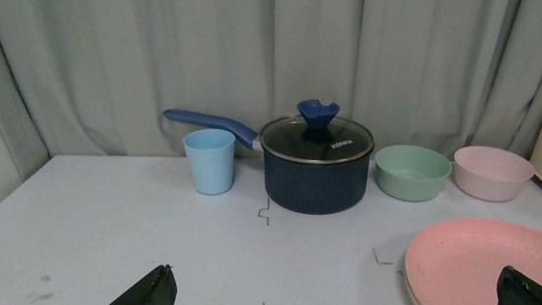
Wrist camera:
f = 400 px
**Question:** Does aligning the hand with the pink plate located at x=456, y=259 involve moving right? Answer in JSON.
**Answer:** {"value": true}

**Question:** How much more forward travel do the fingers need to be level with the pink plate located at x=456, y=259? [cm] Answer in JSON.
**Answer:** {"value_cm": 28.9}

